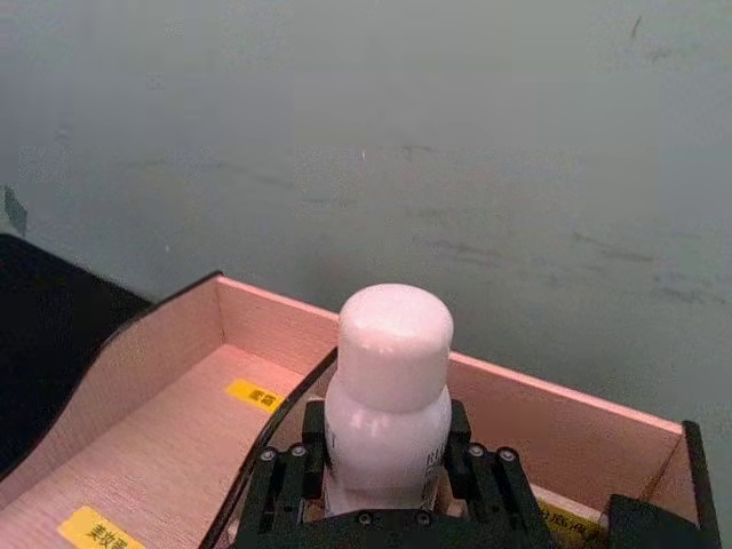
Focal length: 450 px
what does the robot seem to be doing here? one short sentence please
it seems to be picking up or placing a bottle in a compartment of an organizer.
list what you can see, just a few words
white capped bottle, black gripper, pinkish divided box, yellow labels, grey wall
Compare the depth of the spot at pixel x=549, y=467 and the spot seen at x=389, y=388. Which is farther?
Between the spot at pixel x=549, y=467 and the spot seen at x=389, y=388, the more distant from the lens is the spot at pixel x=549, y=467.
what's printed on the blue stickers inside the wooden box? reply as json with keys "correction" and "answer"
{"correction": "the stickers are yellow, not blue", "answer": "dark chinese characters"}
